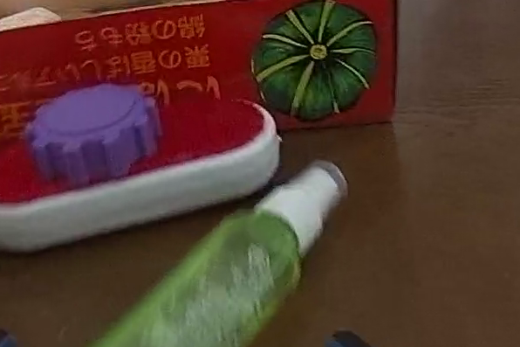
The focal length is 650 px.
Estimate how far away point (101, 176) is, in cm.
24.8
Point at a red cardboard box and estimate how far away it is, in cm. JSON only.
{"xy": [312, 52], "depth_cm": 28.1}
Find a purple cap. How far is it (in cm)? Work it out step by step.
Position in the image: (90, 135)
Opposite edges: (30, 150), (158, 119)
Size in the image = √((158 - 30)² + (150 - 119)²) = 132 px
Physical size ≈ 5.1 cm
Distance = focal length · physical size / size in the image = 650 · 5.1 / 132 = 25.1 cm
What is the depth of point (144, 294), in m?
0.23
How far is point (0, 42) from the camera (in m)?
0.29
